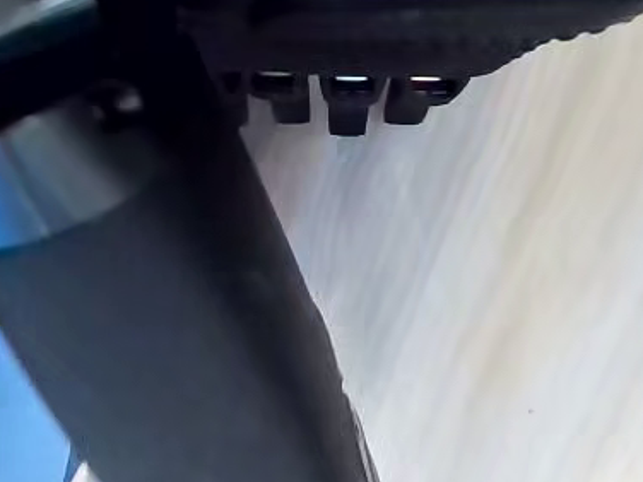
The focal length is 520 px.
what depth is the point at (x=33, y=33) at
~46 millimeters
What is the depth value of the point at (x=433, y=125)?
~181 millimeters
How far from the camera would you say the point at (x=421, y=62) is?
~78 millimeters
